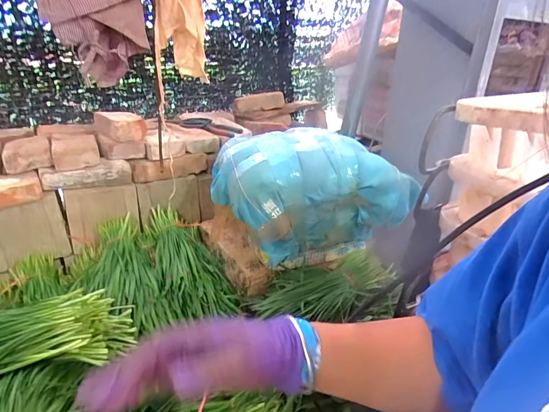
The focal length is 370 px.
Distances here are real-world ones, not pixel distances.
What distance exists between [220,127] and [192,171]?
0.210 m

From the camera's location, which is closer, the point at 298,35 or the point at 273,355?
the point at 273,355

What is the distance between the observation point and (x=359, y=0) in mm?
1610

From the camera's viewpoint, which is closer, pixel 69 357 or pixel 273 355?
pixel 273 355

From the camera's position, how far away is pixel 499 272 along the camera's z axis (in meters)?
0.248

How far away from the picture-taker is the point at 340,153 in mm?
963

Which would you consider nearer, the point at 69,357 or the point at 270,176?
the point at 69,357

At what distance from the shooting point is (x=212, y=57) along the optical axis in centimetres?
153.6

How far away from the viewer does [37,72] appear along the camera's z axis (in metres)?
1.353

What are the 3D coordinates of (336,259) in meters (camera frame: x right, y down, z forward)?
(0.178, 0.154, 1.067)

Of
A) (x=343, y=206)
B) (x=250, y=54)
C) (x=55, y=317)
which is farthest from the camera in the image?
(x=250, y=54)

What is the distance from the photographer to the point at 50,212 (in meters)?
1.061

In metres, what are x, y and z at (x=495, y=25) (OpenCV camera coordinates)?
(0.543, -0.444, 0.916)

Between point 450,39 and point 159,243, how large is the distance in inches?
45.39

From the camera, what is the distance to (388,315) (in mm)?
907

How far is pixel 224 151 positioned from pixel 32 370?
2.096ft

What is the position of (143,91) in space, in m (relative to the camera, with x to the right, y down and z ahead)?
(-0.528, -0.461, 1.508)

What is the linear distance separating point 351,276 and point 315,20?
3.925ft

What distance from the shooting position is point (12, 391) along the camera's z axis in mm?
563

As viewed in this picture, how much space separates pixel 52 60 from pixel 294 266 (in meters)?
1.149

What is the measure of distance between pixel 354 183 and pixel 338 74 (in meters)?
1.052

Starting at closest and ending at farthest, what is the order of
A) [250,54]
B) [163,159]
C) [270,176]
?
[270,176], [163,159], [250,54]

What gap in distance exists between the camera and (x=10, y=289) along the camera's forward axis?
101.0cm
